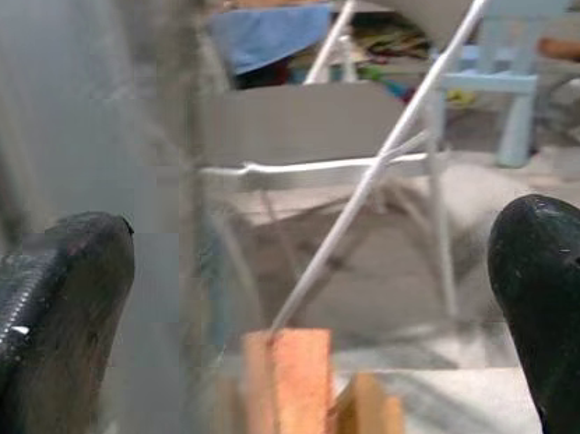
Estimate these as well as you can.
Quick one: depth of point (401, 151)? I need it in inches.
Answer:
36.6 in.
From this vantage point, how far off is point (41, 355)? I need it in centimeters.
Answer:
6.6 cm.
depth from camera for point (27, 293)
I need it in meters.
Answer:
0.068 m.
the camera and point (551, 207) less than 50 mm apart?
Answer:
No.
